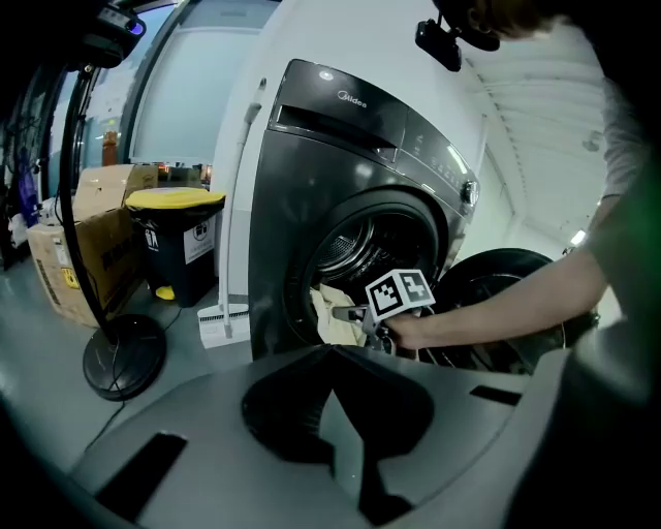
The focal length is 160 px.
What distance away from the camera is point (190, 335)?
530mm

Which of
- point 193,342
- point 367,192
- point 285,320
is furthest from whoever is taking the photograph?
point 193,342

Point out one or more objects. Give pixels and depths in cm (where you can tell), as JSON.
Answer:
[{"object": "cloth", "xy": [327, 317], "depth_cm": 37.2}, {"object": "yellow-lidded bin", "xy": [176, 238]}]

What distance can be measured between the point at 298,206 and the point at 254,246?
9.5cm

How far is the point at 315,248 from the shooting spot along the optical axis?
0.275m

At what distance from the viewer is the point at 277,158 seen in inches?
7.16

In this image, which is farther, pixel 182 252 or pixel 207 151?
pixel 207 151

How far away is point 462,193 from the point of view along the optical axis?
304 millimetres

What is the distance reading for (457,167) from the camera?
261 mm

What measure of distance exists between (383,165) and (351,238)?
23.66 inches

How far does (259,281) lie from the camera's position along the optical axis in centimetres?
26.7

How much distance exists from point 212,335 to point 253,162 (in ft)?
2.834

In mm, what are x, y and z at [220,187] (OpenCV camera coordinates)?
(-579, -436, 693)

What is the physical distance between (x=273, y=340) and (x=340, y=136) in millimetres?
432

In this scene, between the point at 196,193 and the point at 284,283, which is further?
the point at 196,193

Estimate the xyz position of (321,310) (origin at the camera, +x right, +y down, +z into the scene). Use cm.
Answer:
(-1.4, 10.4, 37.2)

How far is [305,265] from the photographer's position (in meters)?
0.286

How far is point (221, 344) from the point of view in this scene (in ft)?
1.804
